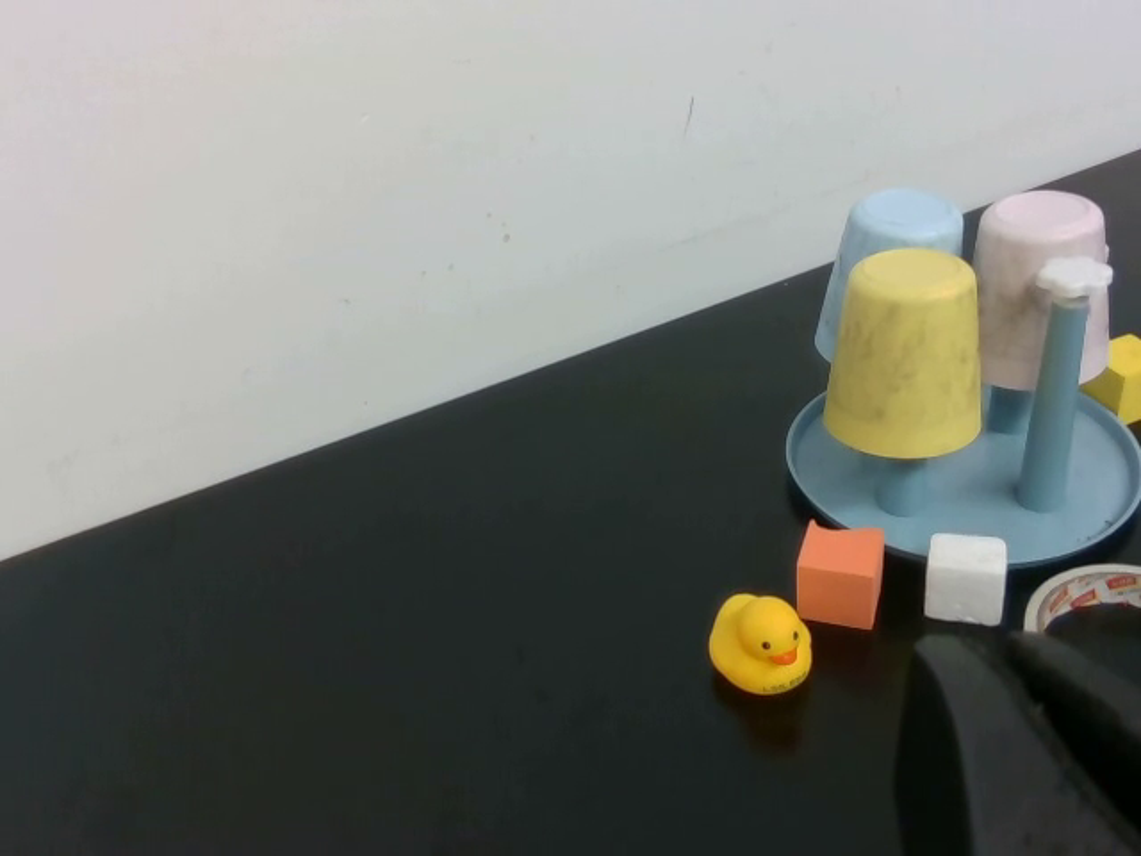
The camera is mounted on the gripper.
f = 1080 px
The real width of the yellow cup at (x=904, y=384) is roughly 3 in.
